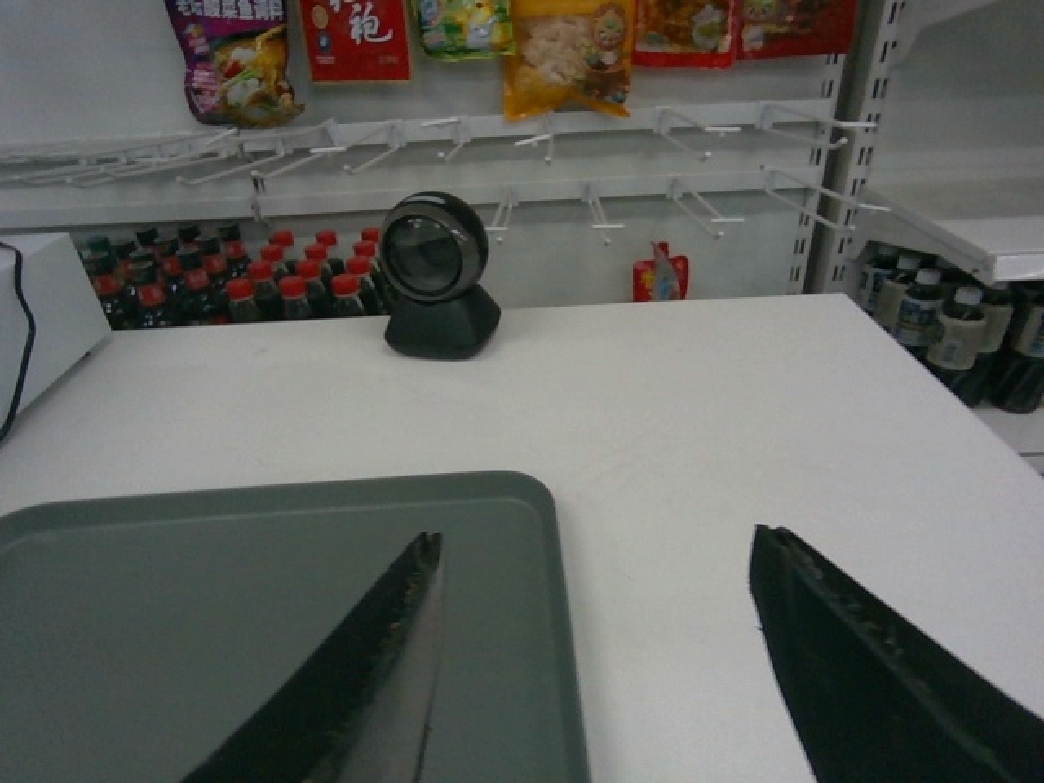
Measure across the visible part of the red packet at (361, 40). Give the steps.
Real span ≈ 14.4 cm
Edge pixels: (306, 42), (408, 39)
Apparent span = √((408 - 306)² + (42 - 39)²) = 102 px
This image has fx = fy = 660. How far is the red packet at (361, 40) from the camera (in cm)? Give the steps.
Distance from the camera = focal length · real span / apparent span = 660 · 14.4 / 102 = 93.2 cm
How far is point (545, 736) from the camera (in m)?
0.284
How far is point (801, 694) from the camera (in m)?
0.086
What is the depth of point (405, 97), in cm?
98.1
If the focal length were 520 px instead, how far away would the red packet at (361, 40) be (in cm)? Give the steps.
Distance from the camera = focal length · real span / apparent span = 520 · 14.4 / 102 = 73.4 cm
